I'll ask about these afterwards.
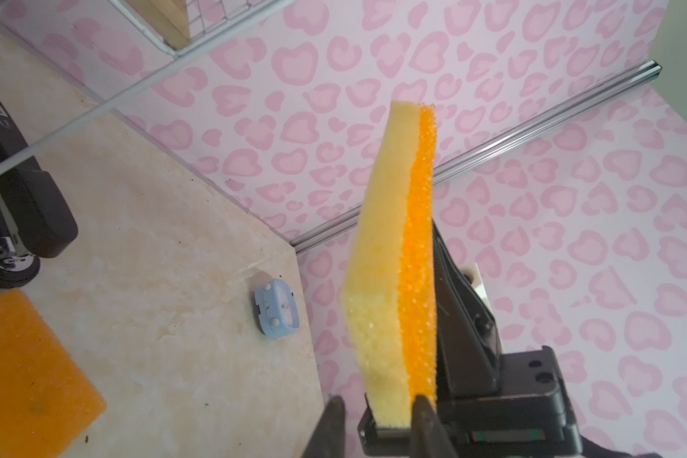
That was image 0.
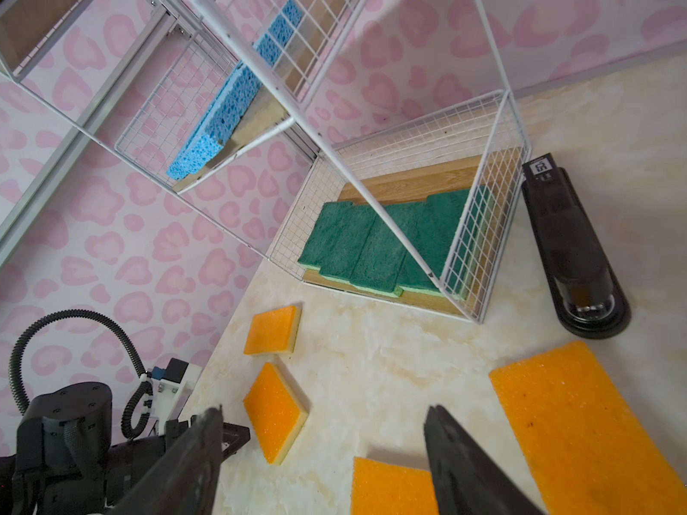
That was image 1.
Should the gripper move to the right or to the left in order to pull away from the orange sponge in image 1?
Left.

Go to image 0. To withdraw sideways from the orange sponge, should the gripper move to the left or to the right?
Right.

